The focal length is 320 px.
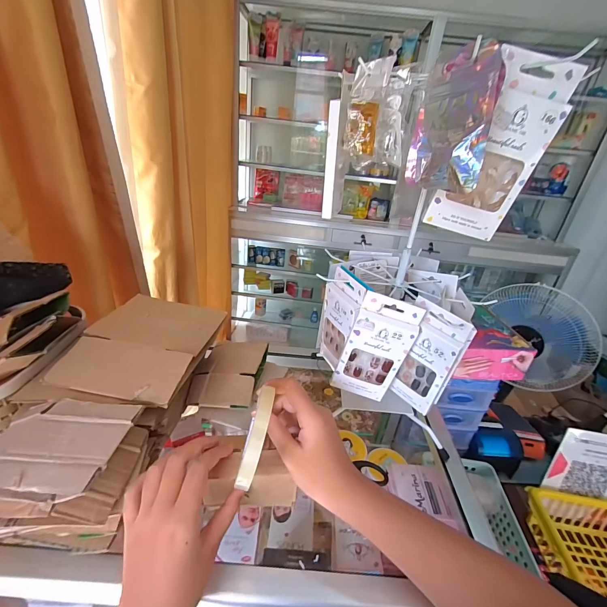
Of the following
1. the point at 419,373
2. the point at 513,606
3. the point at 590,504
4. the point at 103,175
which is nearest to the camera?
the point at 513,606

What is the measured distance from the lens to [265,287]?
6.644ft

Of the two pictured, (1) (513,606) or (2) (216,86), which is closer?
(1) (513,606)

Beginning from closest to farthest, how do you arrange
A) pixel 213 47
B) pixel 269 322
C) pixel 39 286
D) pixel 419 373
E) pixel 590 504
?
pixel 419 373 → pixel 39 286 → pixel 590 504 → pixel 213 47 → pixel 269 322

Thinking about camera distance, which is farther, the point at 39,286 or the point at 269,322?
the point at 269,322

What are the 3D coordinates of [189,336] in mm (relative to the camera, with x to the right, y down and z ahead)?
(-166, 49, 460)

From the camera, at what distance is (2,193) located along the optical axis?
1.976 ft

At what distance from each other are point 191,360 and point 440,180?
35.4 centimetres

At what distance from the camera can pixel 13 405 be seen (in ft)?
1.237

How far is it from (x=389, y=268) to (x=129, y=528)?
16.86 inches

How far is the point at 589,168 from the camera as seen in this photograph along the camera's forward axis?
1718mm

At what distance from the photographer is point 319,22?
156.9cm

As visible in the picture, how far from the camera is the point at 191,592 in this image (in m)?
0.259

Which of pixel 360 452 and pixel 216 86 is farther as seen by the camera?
pixel 216 86

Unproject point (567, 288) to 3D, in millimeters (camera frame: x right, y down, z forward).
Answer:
(1563, -90, 1876)

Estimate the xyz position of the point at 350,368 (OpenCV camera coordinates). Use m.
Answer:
(0.060, 0.083, 0.402)

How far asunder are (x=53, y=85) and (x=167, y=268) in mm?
626

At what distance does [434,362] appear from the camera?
365mm

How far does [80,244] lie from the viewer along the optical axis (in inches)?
29.58

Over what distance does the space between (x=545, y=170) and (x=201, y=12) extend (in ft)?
6.328

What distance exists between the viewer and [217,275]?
1.622m

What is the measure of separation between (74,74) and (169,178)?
389 millimetres

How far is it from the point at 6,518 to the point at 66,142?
2.195 feet
